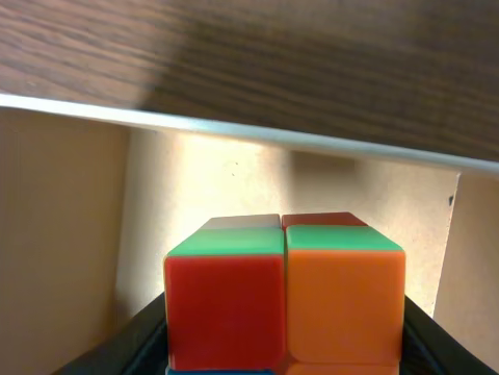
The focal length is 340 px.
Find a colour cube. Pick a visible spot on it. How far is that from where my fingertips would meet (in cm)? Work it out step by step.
Where the fingertips would meet: pixel (284, 310), depth ≈ 9.5 cm
Colour cube: pixel (284, 285), depth ≈ 7.2 cm
Forward = object depth - fingertip depth = 7.2 - 9.5 = -2.3 cm
Right of the fingertips ≈ 0.0 cm
Down from the fingertips ≈ -1.3 cm
Total distance = √(forward² + right² + down²) = √((-2.3)² + 0.0² + (-1.3)²) = 2.6 cm
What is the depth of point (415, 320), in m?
0.073
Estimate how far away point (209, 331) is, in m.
0.072
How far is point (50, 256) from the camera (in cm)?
12.7
